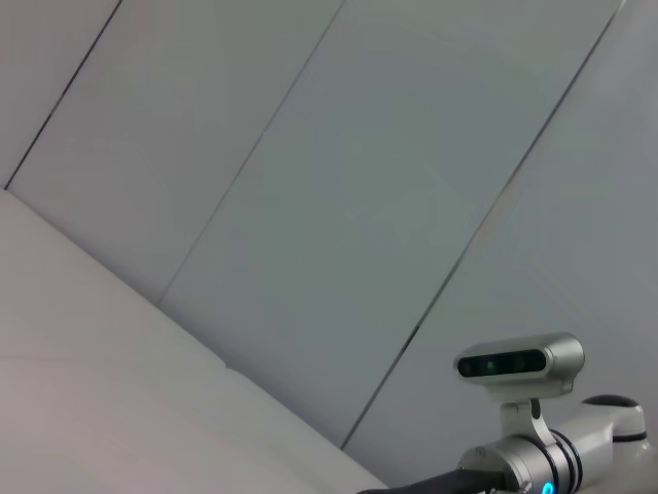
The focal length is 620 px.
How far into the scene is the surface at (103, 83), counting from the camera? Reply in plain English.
The estimated depth of the surface at (103, 83) from the camera is 115.2 cm.
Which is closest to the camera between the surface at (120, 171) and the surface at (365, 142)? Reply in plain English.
Between the surface at (120, 171) and the surface at (365, 142), the one closer to the camera is the surface at (365, 142).
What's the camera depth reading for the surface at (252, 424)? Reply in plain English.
From the lens, the surface at (252, 424) is about 75.4 cm away.
